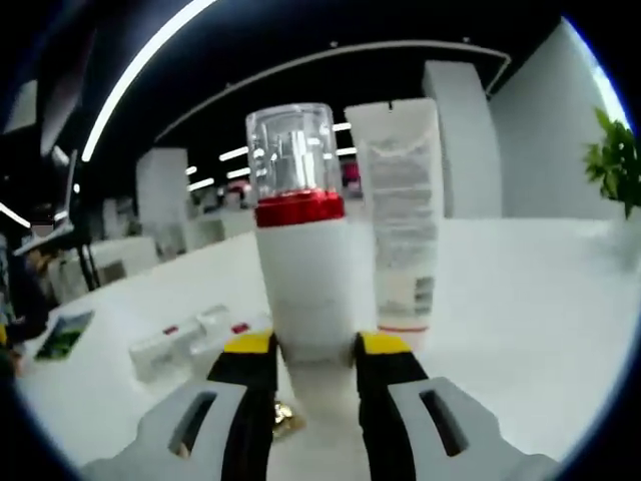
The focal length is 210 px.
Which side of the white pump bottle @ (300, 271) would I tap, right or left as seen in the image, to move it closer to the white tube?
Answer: left
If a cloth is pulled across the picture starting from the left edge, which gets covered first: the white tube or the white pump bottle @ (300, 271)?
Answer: the white pump bottle
